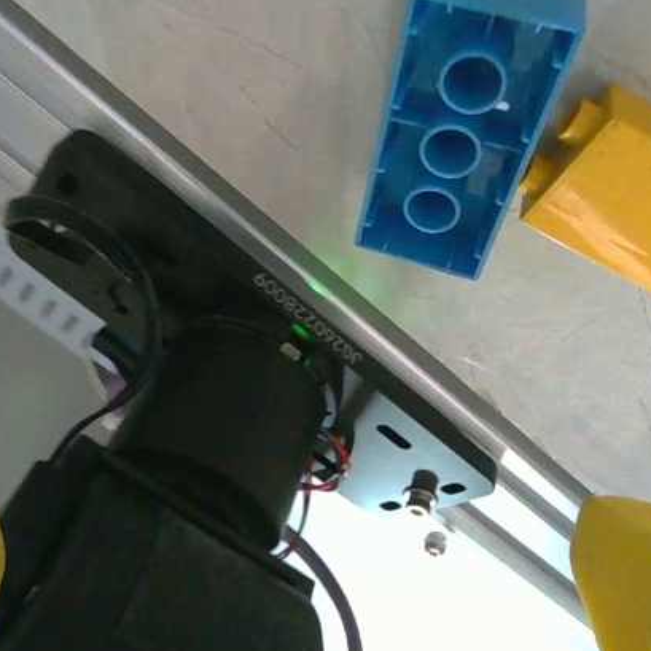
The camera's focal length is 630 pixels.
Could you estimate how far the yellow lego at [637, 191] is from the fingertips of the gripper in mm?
102 mm
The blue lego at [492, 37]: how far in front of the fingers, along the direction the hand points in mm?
57 mm
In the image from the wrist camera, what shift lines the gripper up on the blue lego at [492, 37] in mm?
39 mm right, 64 mm up
